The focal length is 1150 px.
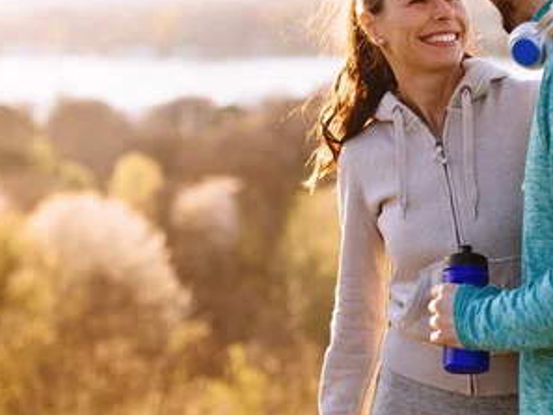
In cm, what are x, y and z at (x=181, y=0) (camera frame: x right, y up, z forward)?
(-228, 497, 2748)

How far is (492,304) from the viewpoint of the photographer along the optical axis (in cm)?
171

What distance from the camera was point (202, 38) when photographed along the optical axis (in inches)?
1009

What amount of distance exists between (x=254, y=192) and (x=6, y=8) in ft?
33.7

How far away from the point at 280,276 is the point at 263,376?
701 cm

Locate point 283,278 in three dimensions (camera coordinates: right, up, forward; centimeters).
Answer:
(15, -145, 2372)

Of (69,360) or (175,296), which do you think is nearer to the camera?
(69,360)

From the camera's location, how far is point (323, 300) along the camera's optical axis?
2187 cm

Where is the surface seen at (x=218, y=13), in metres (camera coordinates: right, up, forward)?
(-1.30, 4.35, 25.68)

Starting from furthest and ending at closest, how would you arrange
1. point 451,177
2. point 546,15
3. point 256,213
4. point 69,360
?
point 256,213 → point 69,360 → point 451,177 → point 546,15

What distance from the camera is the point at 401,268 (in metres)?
2.20

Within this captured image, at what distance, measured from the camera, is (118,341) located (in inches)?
685

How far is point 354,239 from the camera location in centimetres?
234

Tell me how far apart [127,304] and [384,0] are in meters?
17.1

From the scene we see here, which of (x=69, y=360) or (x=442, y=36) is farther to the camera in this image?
(x=69, y=360)

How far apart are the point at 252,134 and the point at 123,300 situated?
743 centimetres

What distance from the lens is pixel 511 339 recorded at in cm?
167

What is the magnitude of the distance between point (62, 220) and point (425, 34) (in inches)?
777

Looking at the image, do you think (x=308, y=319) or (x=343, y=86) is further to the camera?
(x=308, y=319)

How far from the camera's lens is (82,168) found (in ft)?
89.8

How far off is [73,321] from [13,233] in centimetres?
493

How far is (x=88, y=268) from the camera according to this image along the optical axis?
64.5ft

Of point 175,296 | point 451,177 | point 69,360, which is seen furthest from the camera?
point 175,296
